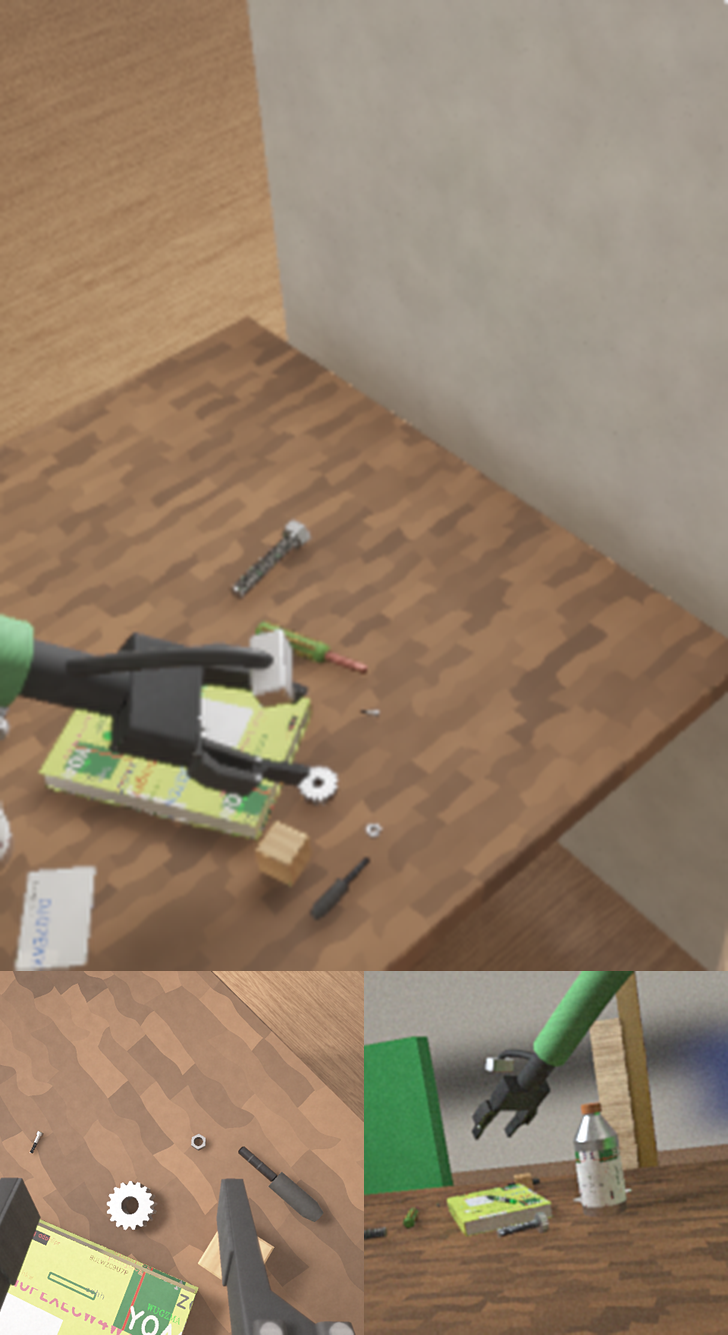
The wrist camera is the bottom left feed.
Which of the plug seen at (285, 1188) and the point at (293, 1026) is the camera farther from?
The point at (293, 1026), by depth.
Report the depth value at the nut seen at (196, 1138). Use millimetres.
Estimated at 234 mm.
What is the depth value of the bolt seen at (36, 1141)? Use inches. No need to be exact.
10 in, roughly.
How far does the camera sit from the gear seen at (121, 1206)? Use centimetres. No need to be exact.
It's 22 cm away.
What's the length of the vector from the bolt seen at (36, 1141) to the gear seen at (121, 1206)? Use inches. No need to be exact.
roughly 3 in
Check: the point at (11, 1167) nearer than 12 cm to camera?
No
